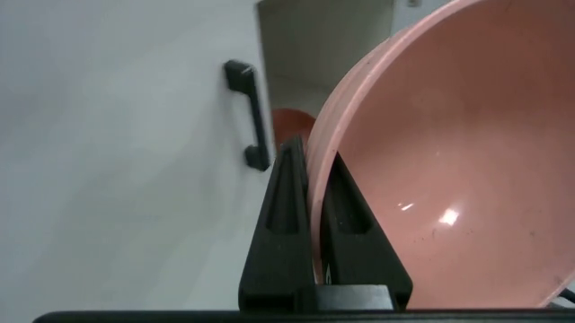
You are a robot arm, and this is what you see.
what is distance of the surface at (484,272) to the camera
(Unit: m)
I'd say 0.157 m.

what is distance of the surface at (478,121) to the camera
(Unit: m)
I'd say 0.156 m.

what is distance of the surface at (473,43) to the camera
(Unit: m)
I'd say 0.124 m.

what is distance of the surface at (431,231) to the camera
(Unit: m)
I'd say 0.165 m.

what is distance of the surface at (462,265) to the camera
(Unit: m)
I'd say 0.160 m.

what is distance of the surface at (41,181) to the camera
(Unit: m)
I'd say 0.129 m.

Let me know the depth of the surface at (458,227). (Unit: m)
Depth: 0.165 m.

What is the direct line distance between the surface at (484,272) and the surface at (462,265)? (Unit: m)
0.011 m or so.

